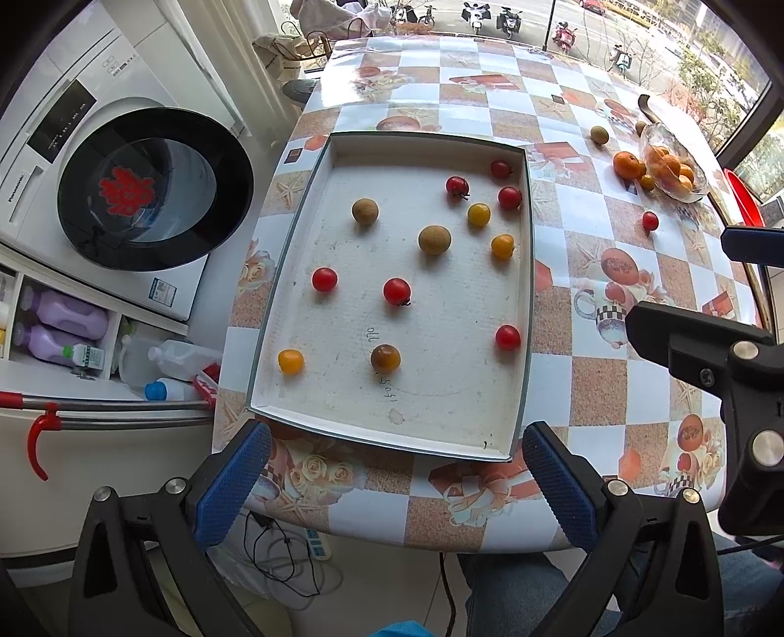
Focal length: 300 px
> For my lab report, what is the width of the brown round fruit at 434,239? Measure in centimeters. Leave out the unit.
2.7
> What's the distance to the white tray at 455,394 from the camera position? Measure in centimeters. Leave out the unit.
23.6
> Quick one: depth of the brown round fruit at 434,239? Measure in centimeters. Leave out the unit.
24.0
